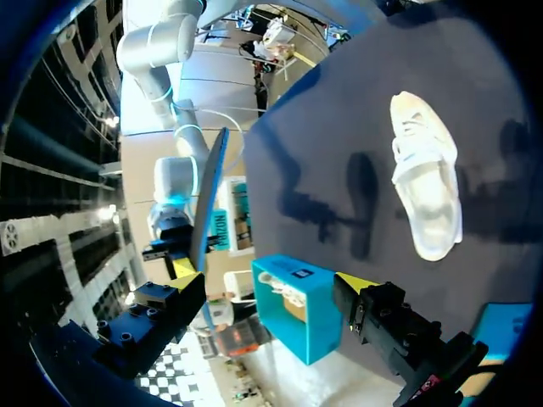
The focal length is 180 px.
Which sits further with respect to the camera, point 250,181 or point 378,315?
point 250,181

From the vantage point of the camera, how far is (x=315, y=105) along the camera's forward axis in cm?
47.0

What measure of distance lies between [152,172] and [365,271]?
7.185 feet

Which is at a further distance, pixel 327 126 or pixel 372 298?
pixel 327 126

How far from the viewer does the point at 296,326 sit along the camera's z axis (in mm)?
612

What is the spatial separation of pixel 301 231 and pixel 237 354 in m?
3.481

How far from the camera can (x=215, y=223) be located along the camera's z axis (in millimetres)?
1726

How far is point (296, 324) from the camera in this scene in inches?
24.72

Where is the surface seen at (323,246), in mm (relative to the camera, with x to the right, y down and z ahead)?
(164, 117, 520)

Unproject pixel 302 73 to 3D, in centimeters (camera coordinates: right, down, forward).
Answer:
(35.1, -144.6, 150.8)

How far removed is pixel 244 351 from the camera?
2682mm

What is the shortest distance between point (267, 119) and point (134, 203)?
1.923m

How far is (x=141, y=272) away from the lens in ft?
18.144

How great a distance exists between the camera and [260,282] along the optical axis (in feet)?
2.331

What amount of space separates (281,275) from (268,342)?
3.785 metres

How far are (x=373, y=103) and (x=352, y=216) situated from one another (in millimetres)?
283

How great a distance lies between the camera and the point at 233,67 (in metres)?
2.018

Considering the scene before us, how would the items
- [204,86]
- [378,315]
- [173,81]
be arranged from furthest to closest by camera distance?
[204,86]
[173,81]
[378,315]

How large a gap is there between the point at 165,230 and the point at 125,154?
6.803 feet

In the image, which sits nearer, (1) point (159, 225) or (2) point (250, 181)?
(1) point (159, 225)

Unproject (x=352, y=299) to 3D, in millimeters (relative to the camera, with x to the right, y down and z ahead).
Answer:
(45, 50, 81)

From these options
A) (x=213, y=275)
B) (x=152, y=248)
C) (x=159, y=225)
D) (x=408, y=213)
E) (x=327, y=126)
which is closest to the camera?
(x=408, y=213)

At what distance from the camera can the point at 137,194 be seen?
5.612 feet
